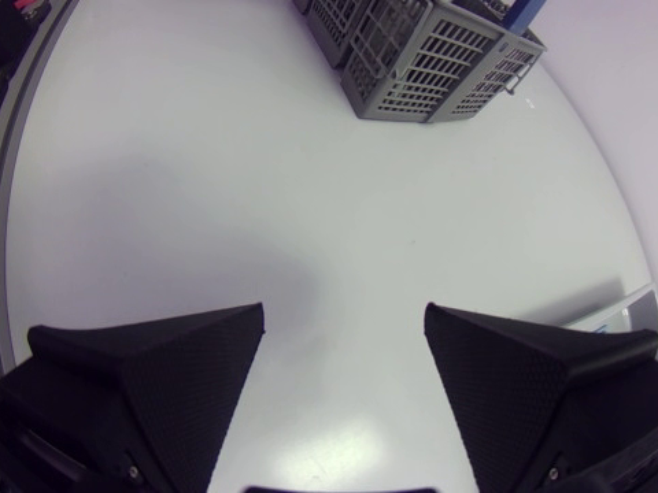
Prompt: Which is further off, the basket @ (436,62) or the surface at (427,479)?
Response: The basket @ (436,62).

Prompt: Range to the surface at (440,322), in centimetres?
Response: 9.1 centimetres.

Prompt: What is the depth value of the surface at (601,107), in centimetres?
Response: 43.0 centimetres.

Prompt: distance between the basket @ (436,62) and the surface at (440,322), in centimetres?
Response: 17.9 centimetres.

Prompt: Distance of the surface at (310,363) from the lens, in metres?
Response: 0.160 metres.

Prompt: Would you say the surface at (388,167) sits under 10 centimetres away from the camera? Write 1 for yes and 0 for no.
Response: 0

